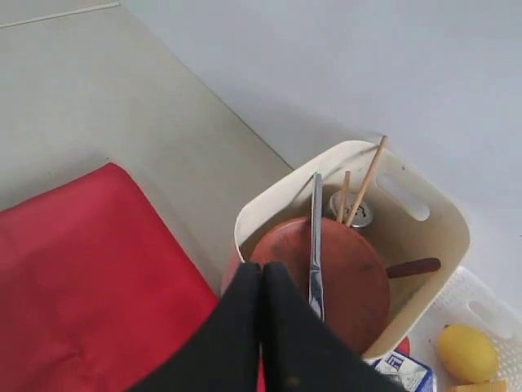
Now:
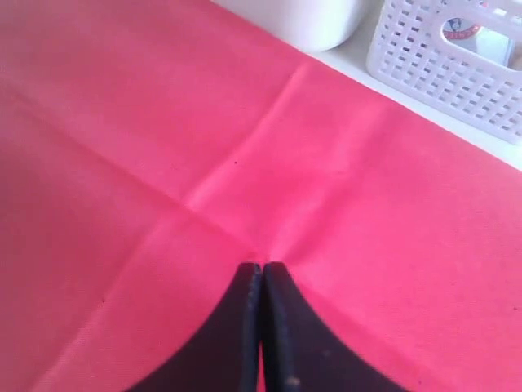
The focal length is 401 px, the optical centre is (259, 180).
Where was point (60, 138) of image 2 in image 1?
out of view
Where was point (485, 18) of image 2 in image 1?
out of view
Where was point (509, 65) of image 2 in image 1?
out of view
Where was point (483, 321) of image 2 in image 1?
out of view
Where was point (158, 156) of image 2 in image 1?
out of view
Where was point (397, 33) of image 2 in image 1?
out of view
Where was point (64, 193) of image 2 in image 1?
out of view
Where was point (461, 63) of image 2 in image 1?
out of view
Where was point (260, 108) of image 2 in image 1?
out of view
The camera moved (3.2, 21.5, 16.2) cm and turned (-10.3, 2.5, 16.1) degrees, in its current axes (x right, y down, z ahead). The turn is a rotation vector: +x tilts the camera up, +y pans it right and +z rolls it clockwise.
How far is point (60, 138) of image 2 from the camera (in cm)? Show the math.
In image 1: out of view, so can't triangulate
Estimated depth ≈ 24.0 cm
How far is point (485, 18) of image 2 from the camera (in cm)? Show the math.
In image 1: out of view, so can't triangulate
Estimated depth ≈ 22.2 cm
